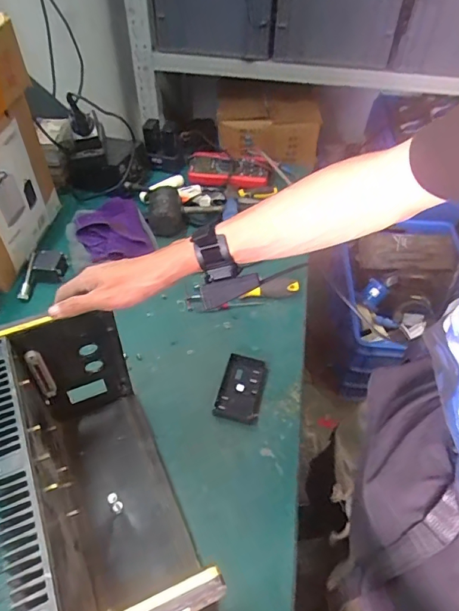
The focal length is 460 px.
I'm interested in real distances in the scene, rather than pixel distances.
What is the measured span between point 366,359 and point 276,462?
77.3 centimetres

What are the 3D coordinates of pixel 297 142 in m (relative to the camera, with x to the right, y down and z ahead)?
(0.240, -0.579, 1.625)

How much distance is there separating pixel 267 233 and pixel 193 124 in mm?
1560

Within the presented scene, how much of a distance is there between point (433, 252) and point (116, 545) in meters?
1.282

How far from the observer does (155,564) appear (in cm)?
56.7

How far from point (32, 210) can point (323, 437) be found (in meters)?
1.105

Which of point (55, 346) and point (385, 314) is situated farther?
point (385, 314)

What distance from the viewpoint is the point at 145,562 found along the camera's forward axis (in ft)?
1.861

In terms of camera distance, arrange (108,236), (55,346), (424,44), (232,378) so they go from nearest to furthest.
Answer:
(55,346) < (232,378) < (108,236) < (424,44)

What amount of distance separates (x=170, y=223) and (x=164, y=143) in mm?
242

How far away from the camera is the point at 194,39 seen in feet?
4.178

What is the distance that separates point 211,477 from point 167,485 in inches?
2.45

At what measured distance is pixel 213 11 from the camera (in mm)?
1251

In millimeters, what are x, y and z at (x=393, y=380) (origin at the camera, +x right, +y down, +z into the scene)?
(206, 94, 574)

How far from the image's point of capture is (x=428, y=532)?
0.394 m

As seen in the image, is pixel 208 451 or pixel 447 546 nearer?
pixel 447 546

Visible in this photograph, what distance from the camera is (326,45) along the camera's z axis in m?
1.389

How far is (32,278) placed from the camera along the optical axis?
823 mm

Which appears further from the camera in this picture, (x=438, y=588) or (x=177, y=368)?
(x=177, y=368)

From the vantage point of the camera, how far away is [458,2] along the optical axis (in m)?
1.344

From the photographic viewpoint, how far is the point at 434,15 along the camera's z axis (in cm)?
136.6

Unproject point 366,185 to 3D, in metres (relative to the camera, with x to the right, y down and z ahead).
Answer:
(0.135, -0.118, 0.450)

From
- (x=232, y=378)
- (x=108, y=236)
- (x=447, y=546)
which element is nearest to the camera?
(x=447, y=546)
